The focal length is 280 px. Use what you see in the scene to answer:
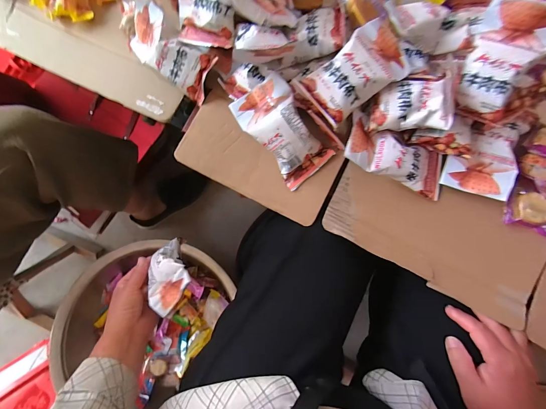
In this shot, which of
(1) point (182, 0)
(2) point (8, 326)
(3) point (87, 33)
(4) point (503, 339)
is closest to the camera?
(4) point (503, 339)

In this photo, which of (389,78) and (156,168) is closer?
(389,78)

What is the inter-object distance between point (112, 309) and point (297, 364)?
0.298 m

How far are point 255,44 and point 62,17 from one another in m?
0.332

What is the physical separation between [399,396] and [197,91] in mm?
488

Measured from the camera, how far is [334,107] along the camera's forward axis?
0.332 meters

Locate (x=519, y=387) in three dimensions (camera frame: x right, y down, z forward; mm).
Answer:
(270, 201, 309)

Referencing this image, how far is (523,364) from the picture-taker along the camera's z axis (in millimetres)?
320

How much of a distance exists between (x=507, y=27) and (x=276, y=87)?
26.2 centimetres

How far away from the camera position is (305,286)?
1.219 ft

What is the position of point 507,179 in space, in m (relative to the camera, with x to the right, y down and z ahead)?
(0.290, -0.031, 0.348)

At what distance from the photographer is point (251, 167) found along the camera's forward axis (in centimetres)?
39.7

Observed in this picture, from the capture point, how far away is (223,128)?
407mm

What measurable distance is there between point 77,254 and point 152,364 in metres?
0.393

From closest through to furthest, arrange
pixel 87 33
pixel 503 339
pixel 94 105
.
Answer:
pixel 503 339
pixel 87 33
pixel 94 105

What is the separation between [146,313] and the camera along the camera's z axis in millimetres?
450

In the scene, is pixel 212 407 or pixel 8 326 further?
pixel 8 326

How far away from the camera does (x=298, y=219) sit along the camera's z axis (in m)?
0.382

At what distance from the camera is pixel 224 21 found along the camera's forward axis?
357 mm

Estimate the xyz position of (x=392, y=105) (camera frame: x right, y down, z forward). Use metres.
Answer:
(0.141, -0.118, 0.334)

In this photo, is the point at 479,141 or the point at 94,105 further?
the point at 94,105

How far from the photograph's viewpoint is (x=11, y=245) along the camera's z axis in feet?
1.559

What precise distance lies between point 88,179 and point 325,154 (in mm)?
433
